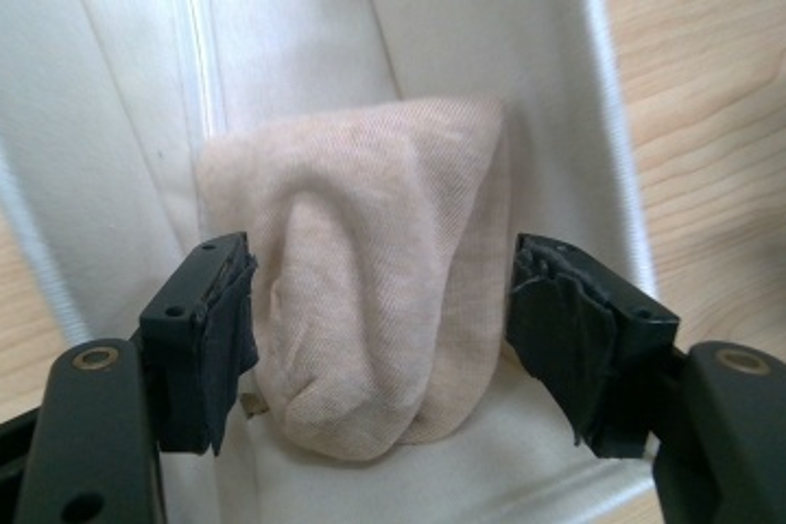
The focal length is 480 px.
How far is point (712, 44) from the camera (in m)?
0.212
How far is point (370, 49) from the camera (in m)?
0.168
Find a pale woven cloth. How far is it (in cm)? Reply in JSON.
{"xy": [361, 191], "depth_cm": 11.9}
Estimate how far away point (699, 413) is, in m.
0.061
